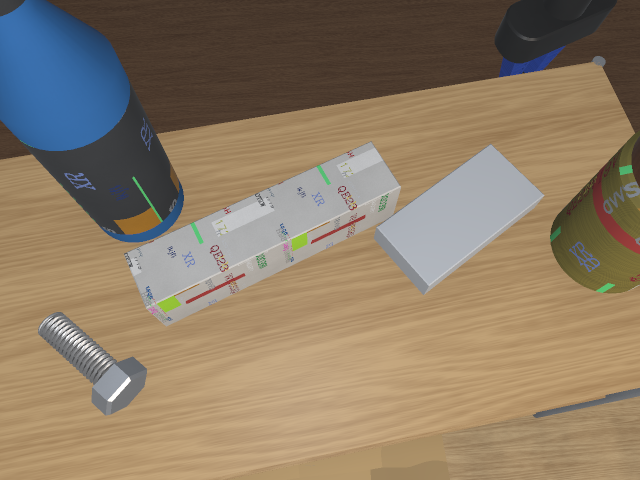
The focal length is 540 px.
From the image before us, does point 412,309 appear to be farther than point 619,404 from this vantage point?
No

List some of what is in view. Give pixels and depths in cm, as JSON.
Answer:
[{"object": "box", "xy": [263, 234], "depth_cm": 34.5}]

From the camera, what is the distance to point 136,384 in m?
0.340

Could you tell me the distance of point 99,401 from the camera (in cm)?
32.9

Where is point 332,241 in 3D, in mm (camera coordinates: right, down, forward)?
(9, 1, 385)

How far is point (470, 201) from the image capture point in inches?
15.06

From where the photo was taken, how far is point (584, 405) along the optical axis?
0.579m

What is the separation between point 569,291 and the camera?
14.98 inches

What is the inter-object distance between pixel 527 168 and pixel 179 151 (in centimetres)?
27.1

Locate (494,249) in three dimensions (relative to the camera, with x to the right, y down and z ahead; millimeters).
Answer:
(127, 7, 393)

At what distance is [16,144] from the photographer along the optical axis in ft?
5.207

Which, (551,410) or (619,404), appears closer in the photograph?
(551,410)

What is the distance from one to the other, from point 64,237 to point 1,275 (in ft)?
0.162

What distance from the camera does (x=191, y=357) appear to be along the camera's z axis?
0.363 m

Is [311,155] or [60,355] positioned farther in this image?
[311,155]

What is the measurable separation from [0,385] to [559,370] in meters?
0.370

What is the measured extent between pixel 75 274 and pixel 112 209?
74mm

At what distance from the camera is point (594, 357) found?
0.363 meters
